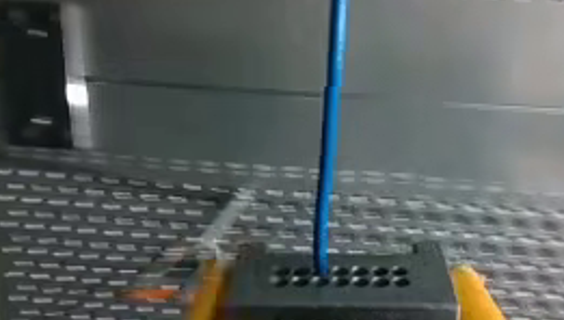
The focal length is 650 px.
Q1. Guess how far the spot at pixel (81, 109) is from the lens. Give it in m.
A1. 0.469 m

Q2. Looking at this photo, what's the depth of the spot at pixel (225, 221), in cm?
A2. 42.2 cm

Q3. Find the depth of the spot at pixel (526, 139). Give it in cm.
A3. 42.5 cm

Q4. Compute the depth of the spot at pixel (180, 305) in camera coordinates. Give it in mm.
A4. 494 mm

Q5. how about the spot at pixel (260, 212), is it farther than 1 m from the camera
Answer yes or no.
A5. no

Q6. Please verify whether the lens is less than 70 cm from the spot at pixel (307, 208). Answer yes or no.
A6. yes

